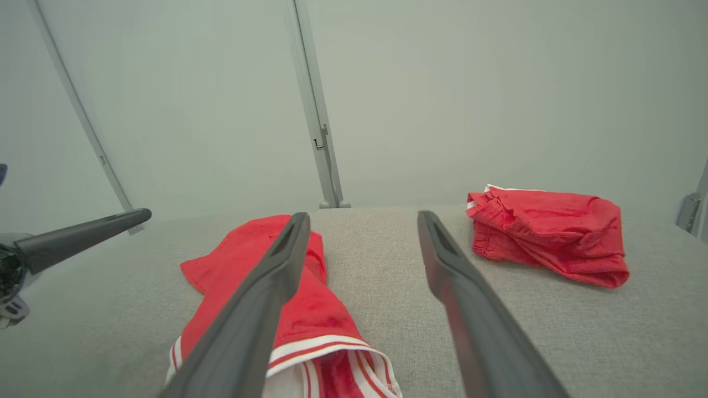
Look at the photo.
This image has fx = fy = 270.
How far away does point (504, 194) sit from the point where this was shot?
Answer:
About 359 mm
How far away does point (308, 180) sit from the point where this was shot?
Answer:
About 858 mm
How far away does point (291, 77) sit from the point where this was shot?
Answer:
About 740 mm
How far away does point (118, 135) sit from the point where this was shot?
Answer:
About 972 mm
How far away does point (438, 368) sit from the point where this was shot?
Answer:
About 223 mm
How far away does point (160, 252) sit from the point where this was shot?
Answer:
About 494 mm
